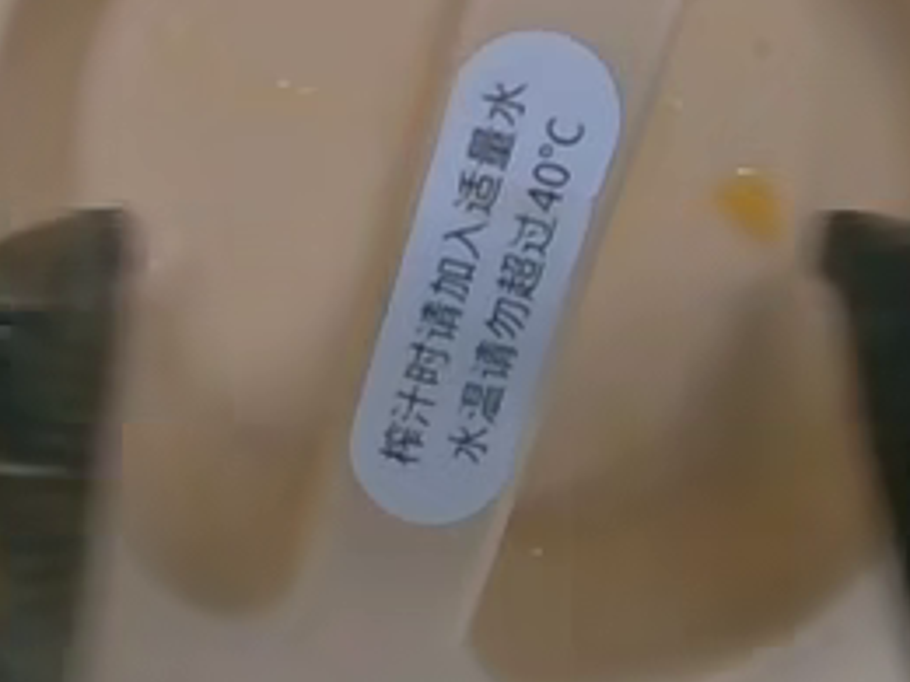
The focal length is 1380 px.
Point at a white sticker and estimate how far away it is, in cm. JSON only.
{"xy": [530, 134], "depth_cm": 10.0}
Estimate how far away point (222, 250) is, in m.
0.117
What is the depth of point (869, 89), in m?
0.110
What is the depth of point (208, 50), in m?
0.117
